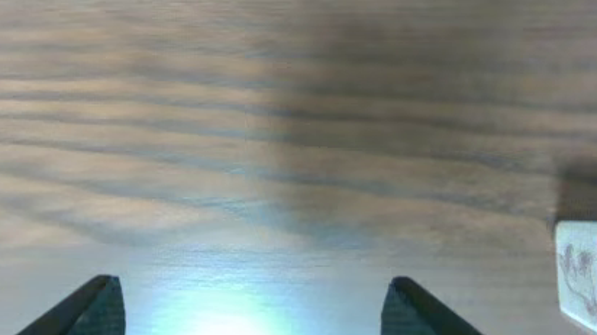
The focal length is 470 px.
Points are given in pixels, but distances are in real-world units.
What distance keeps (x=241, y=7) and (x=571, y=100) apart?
0.122 metres

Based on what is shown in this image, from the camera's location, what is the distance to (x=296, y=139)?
6.97 inches

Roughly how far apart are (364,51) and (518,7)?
0.181 ft

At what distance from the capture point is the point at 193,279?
0.587 feet

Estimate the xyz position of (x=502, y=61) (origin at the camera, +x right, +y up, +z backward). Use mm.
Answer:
(71, 37, -171)

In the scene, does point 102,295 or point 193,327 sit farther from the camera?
point 193,327

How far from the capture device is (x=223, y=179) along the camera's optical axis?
0.179 m

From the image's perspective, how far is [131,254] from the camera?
18.1cm

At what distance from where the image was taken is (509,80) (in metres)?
0.171

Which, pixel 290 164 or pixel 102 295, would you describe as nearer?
pixel 102 295

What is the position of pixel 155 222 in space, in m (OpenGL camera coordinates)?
(-0.056, -0.022, -0.181)

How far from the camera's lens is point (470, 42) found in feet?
0.565

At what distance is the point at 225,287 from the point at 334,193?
54mm

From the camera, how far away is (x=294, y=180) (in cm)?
17.7

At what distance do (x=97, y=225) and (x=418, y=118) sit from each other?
0.130 metres

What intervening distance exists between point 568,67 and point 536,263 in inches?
2.66

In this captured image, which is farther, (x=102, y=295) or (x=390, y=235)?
(x=390, y=235)

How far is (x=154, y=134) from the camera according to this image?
0.597 feet

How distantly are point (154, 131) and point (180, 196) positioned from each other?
28 millimetres

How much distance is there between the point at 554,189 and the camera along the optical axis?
0.169m

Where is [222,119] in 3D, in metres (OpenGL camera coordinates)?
(-0.030, 0.019, -0.180)
